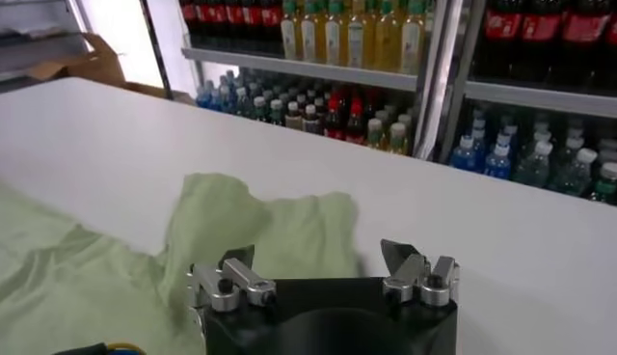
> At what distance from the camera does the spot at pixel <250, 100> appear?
114.8 centimeters.
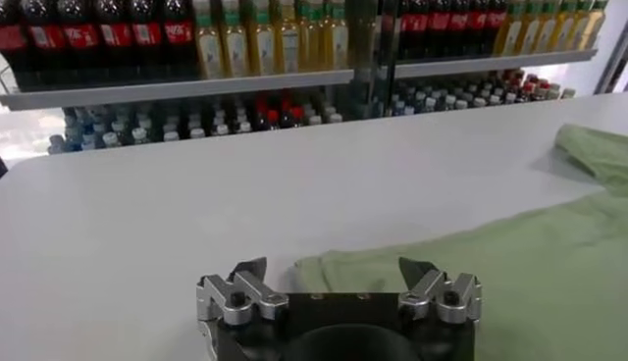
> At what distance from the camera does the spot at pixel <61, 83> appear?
78.4 centimeters.
